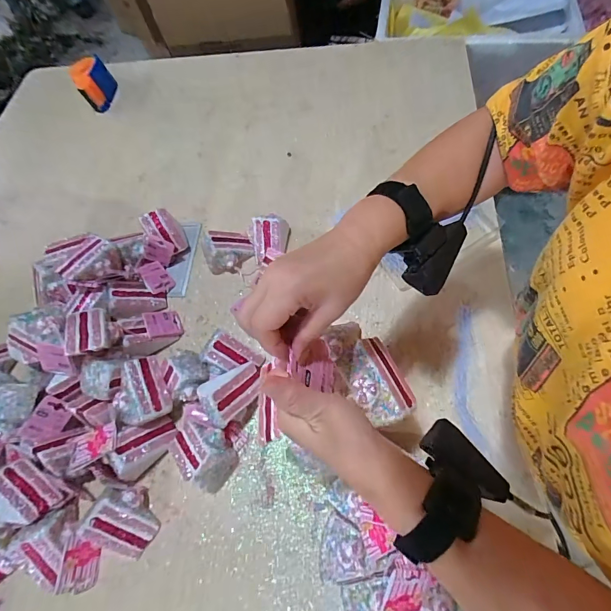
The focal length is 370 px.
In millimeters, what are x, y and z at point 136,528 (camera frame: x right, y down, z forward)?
(-220, 290, 524)

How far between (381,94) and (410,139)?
0.163 m

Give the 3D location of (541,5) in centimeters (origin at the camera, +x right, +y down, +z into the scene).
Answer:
(60.4, -76.7, 83.9)

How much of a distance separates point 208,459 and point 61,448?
207mm

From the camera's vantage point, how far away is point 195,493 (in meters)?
0.543

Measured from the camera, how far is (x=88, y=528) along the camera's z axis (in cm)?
49.7

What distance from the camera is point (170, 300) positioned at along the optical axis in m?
0.672

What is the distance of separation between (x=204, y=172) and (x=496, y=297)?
0.629 m

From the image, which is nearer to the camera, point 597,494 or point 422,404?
point 597,494

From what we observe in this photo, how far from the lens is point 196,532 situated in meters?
0.528

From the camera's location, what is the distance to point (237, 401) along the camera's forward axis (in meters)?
0.530

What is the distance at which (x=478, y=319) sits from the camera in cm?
57.9

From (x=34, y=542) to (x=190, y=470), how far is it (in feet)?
0.693

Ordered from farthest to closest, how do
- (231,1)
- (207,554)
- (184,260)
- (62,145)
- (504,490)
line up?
(231,1), (62,145), (184,260), (207,554), (504,490)

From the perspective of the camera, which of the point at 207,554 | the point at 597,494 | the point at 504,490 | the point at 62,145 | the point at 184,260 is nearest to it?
the point at 597,494

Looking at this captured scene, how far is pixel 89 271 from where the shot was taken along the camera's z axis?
0.617 meters

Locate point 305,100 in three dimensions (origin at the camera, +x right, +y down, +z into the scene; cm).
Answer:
(0.2, -49.0, 83.0)

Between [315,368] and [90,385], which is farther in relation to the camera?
[90,385]

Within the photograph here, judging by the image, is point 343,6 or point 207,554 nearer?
point 207,554

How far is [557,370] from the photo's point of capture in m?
0.282

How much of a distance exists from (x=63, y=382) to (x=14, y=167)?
0.564 m

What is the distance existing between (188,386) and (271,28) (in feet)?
4.068

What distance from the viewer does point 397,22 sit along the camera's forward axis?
1.039m
